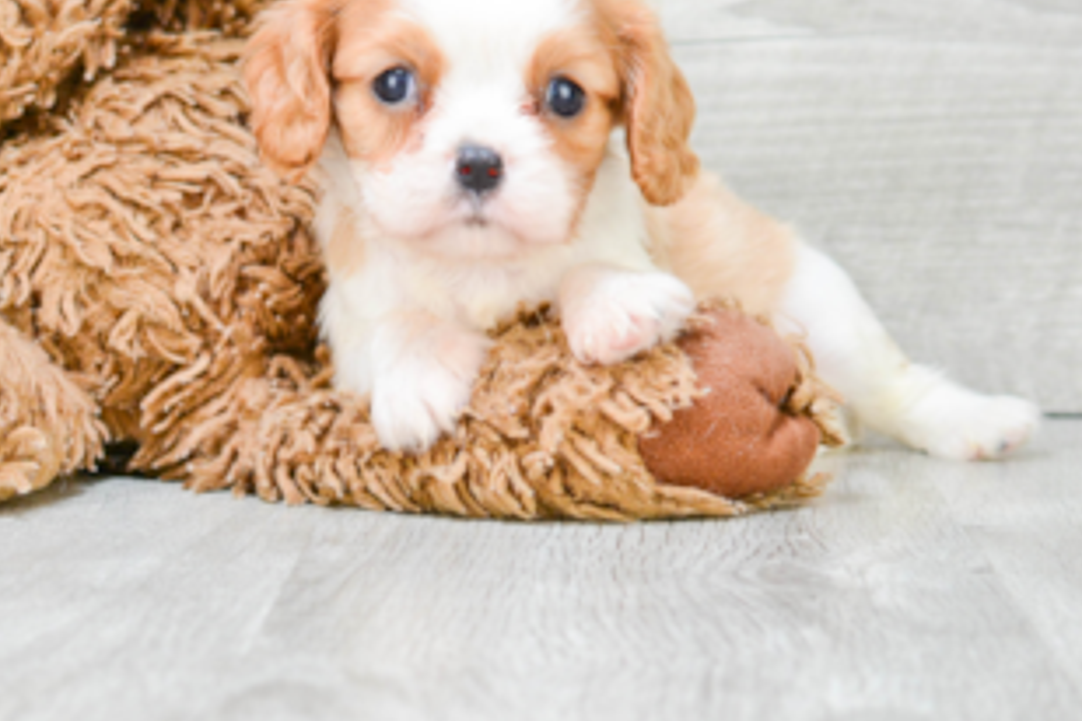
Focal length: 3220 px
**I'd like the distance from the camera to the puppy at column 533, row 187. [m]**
0.923 metres.

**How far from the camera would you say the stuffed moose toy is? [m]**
0.996 metres.

